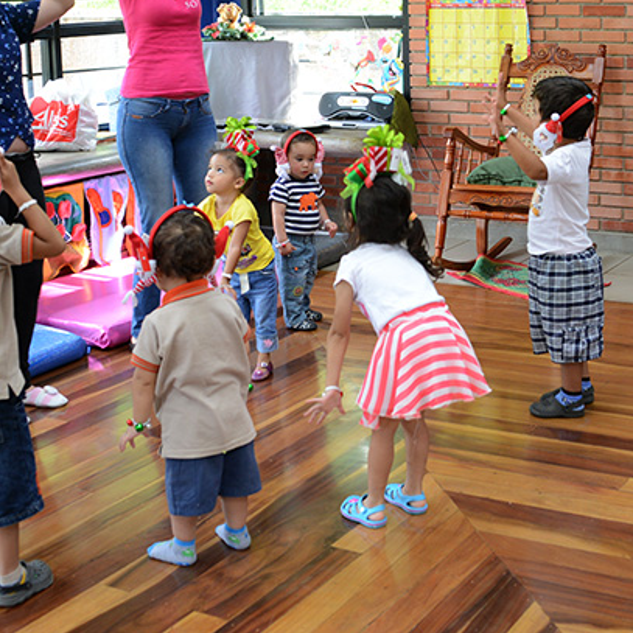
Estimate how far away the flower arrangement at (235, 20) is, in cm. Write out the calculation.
Edge pixels: (201, 36), (272, 37)
Real size: about 41.4 cm
Size in the image = sqrt((272 - 201)^2 + (37 - 36)^2) = 71 px
Focal length: about 1180 px
Depth = focal length * real size / size in the image = 1180 * 41.4 / 71 = 688.1 cm
